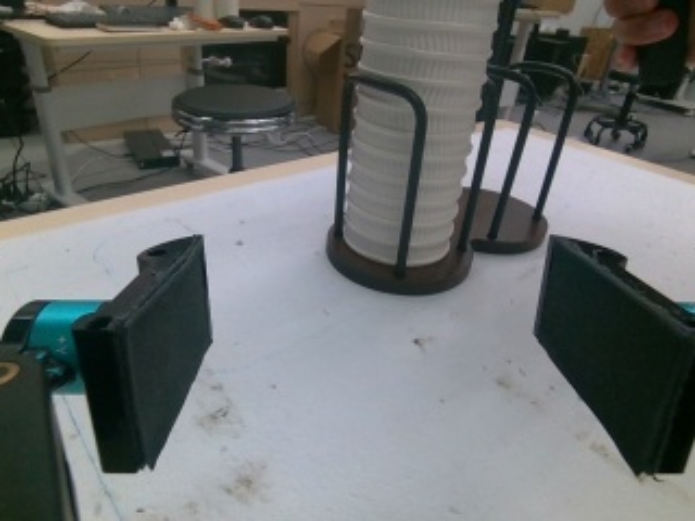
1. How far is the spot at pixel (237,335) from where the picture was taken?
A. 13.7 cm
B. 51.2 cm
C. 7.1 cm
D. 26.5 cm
D
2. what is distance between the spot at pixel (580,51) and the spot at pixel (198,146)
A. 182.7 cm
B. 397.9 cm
B
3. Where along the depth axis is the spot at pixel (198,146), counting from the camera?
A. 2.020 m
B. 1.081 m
A
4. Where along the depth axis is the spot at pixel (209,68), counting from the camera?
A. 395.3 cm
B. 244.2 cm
B
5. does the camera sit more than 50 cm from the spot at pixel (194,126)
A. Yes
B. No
A
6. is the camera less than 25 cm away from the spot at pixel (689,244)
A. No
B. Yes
A
